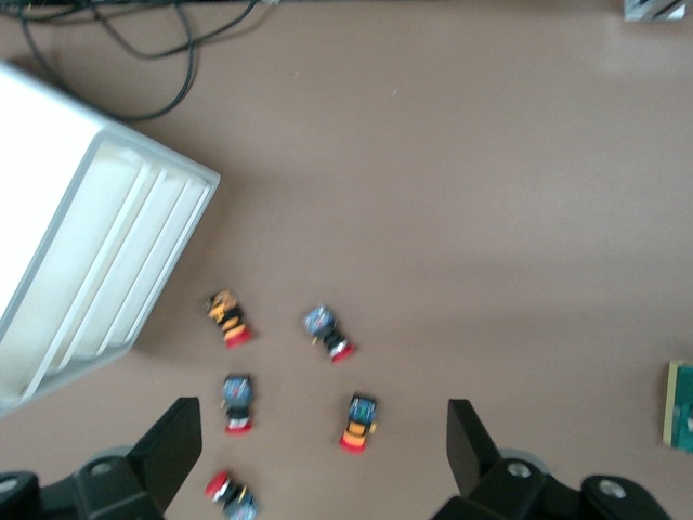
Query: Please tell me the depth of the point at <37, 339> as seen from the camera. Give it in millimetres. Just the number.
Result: 388
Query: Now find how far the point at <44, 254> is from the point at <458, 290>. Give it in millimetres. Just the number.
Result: 489
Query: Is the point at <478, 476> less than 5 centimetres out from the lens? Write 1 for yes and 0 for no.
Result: 0
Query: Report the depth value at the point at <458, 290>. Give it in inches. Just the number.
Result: 23.9
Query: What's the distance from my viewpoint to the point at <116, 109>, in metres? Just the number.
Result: 0.589
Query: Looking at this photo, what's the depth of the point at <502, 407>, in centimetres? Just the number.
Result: 61.8
